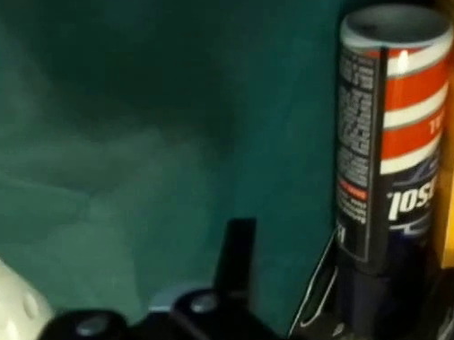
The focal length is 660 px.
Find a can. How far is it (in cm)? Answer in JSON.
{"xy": [397, 37], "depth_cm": 20.1}
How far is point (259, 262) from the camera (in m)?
0.254
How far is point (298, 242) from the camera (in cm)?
25.6
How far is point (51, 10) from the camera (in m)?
0.152
